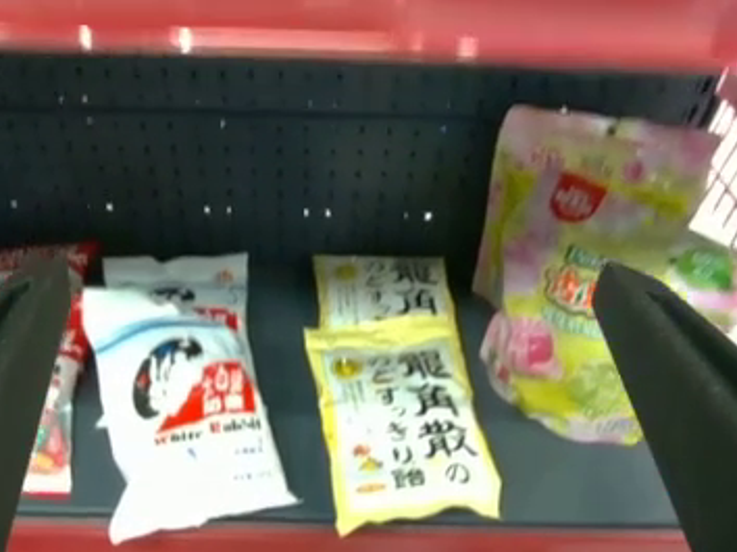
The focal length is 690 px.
Q1. Tell me if the yellow bag at 392,415 is wider than 30 centimetres. Yes or no?
A1. no

Q2. how far between the yellow bag at 392,415 and the white bag at 173,405
Round it. Don't use digits.
A2. sixteen centimetres

Q3. How far from the camera would you say the yellow bag at 392,415 is? Round it. Don't use digits.
A3. fifty-two centimetres

